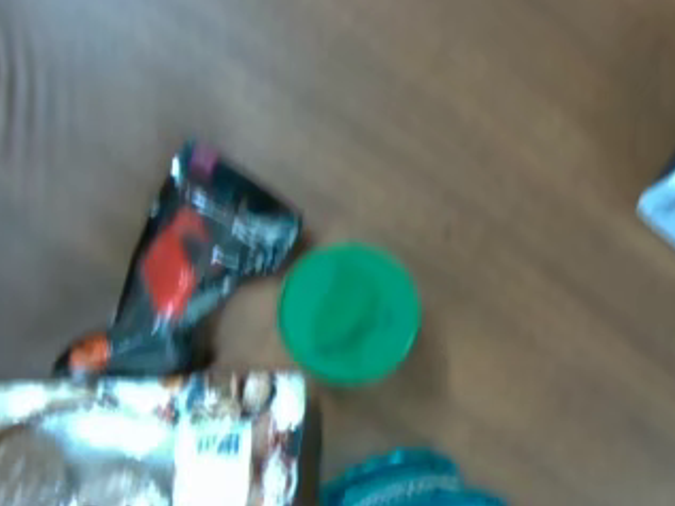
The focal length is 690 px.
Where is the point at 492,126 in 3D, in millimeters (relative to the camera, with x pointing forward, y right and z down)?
(430, 98, -80)

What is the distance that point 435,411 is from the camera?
0.40 m

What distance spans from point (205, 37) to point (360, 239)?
0.15 m

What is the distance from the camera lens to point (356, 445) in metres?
0.40

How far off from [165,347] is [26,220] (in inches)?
4.18

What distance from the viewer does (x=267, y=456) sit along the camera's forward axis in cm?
36.9

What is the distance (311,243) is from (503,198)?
121mm

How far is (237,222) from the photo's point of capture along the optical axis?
393 millimetres

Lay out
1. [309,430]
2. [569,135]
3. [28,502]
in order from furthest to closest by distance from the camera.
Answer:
[569,135], [309,430], [28,502]

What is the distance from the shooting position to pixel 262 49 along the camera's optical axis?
0.43 m

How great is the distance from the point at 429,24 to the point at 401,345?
219 mm

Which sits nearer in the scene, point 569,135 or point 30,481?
point 30,481

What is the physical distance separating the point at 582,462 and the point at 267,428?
0.636 ft

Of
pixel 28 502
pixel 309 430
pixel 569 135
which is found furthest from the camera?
pixel 569 135

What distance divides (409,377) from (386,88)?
0.17 metres

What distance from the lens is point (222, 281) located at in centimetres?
39.3

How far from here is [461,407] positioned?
40.5 cm

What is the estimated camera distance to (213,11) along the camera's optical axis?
1.406ft

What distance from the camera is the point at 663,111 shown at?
0.44 m

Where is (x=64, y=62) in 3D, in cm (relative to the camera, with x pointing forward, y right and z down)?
(41.9, -14.6, -10.3)

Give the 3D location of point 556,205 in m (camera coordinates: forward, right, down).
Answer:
(0.426, 0.139, -0.031)

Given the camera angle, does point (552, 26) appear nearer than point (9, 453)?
No

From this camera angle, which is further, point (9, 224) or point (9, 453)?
point (9, 224)
